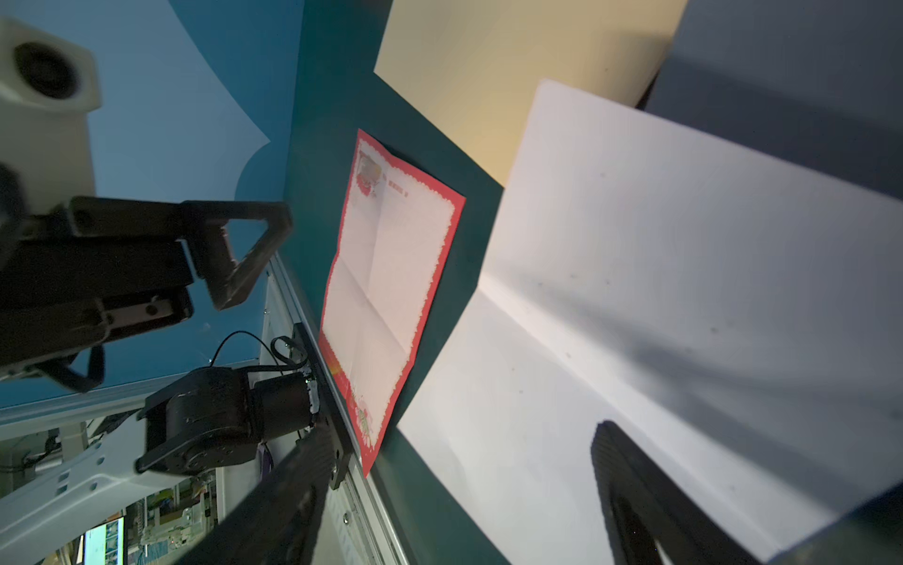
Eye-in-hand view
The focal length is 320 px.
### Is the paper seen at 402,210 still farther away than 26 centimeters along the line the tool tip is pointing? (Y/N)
N.

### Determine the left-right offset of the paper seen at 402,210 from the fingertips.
3.9 centimeters left or so.

